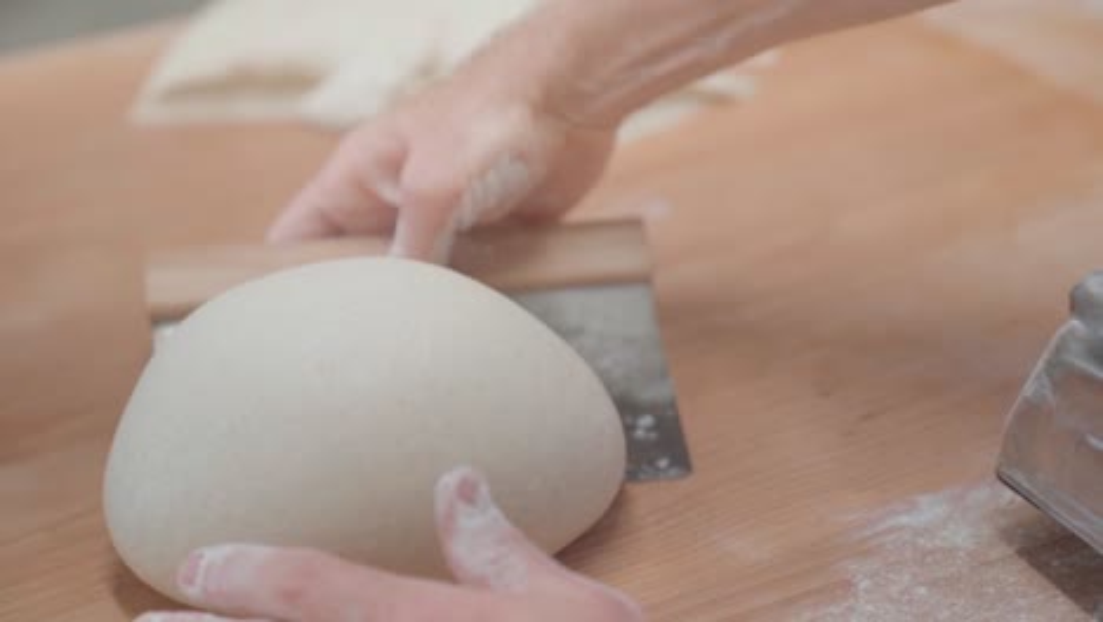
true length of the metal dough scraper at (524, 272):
6 in
